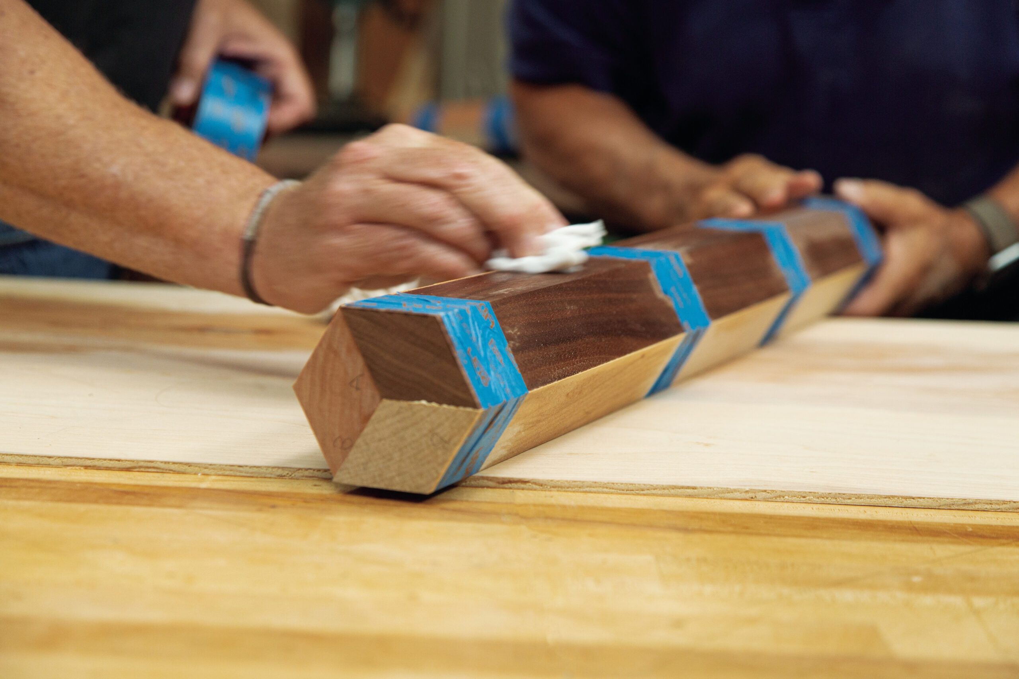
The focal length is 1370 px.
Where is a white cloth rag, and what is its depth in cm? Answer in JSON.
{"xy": [554, 250], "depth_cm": 69.6}
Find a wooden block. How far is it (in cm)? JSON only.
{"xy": [567, 340], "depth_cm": 64.6}
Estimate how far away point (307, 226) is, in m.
0.698
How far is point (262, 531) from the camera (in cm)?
56.8
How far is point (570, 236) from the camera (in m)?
0.706
